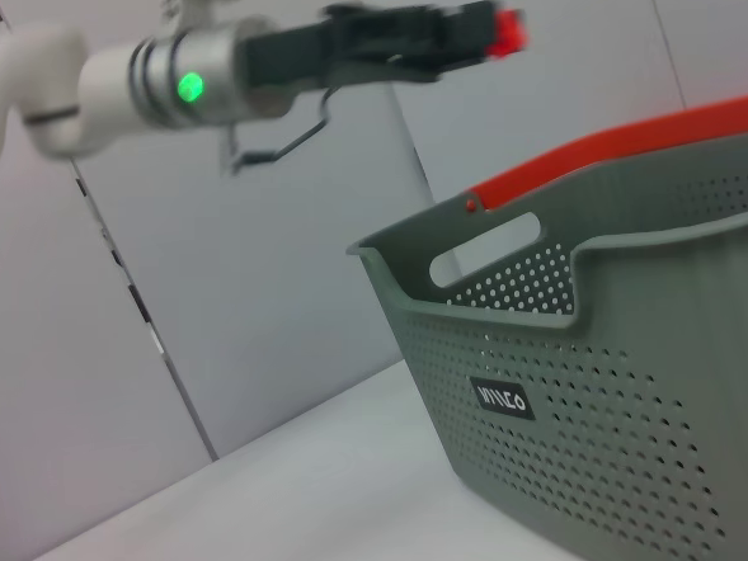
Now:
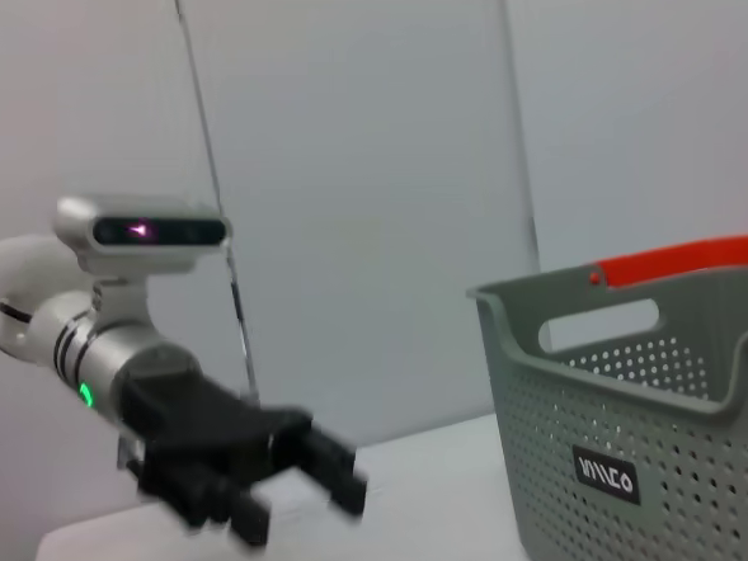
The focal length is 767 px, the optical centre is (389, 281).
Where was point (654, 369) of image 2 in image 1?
[547, 278]
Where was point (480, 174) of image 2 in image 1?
[353, 120]
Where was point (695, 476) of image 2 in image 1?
[571, 385]
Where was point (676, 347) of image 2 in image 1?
[562, 252]
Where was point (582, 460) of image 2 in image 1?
[480, 388]
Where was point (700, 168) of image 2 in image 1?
[552, 73]
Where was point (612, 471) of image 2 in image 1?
[506, 394]
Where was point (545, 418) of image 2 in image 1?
[442, 356]
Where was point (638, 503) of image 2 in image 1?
[533, 418]
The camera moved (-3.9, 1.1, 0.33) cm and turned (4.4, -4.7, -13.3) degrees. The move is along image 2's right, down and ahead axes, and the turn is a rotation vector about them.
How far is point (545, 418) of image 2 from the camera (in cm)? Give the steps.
In image 1: (442, 356)
Lens distortion: small
Corrected for the turn = (442, 356) rotated by (-4.4, 4.7, 13.3) degrees = (480, 434)
Parallax in x = 480 - 545 = -65 px
Pixels from centre = 480 - 389 = 91 px
Depth = (focal length × move right - pixels from centre × move ahead) / parallax = (767 × (-3.9) - 91 × 0.33) / (-65) = (-2991.3 - 30.03) / (-65) = -3021.33 / (-65) = 46.5 cm
